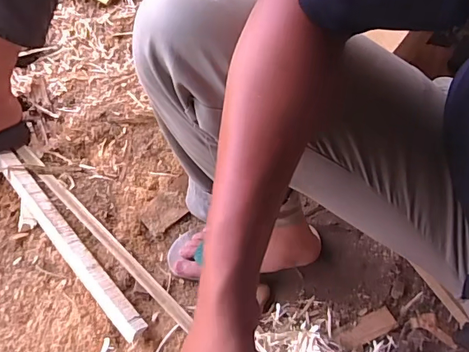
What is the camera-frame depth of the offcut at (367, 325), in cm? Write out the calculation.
Edges: (339, 342), (393, 316)
Physical span across the line of sight ≈ 9.7 cm
Apparent span = √((393 − 339)² + (342 − 316)²) = 60 px
Focal length ≈ 430 px
Distance = focal length × physical span / apparent span = 430 × 9.7 / 60 = 69.5 cm
